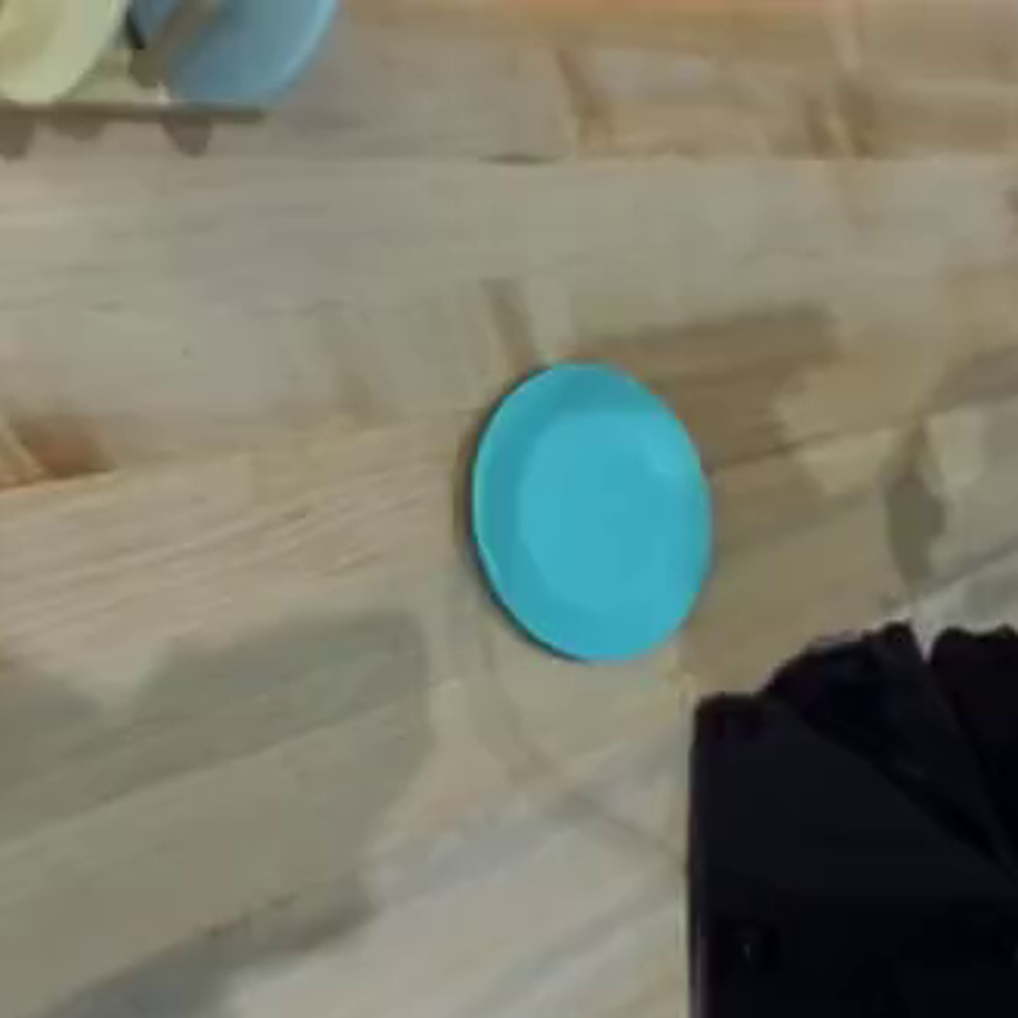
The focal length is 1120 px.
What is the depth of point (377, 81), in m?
0.392
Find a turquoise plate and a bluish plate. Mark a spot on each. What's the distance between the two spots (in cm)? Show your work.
Turquoise plate: pixel (590, 488), depth ~ 43.4 cm
Bluish plate: pixel (239, 66), depth ~ 30.0 cm
Offset across the image ~ 13.4 cm
Depth offset = 43.4 - 30.0 = 13.4 cm
Total distance = sqrt(offset across the image**2 + depth offset**2) = sqrt(13.4**2 + 13.4**2) = 19.0 cm
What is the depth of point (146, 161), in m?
0.338
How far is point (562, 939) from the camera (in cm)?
41.4
